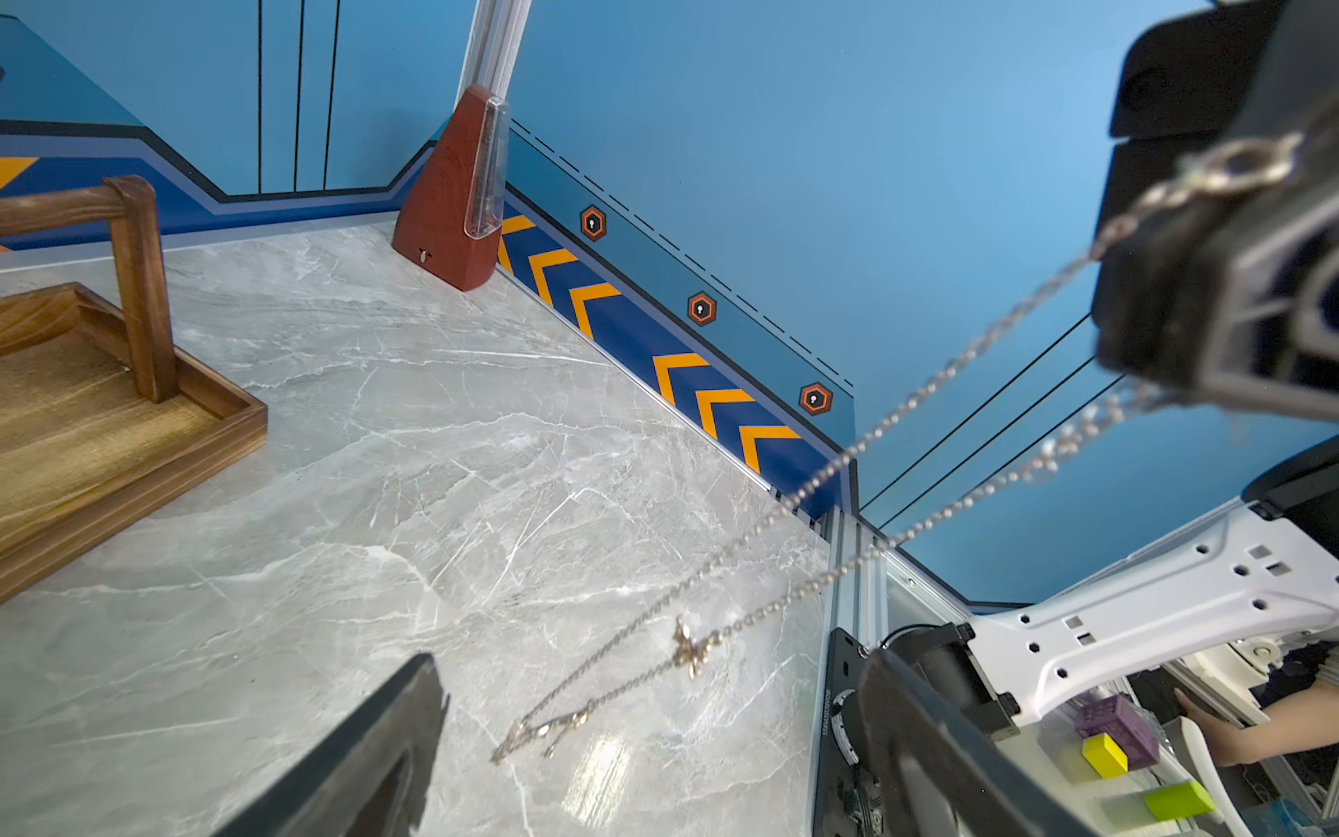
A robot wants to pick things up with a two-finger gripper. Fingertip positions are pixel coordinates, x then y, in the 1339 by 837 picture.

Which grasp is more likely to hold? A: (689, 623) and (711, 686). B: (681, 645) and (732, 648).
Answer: A

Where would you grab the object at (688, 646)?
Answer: [[683, 626], [695, 691]]

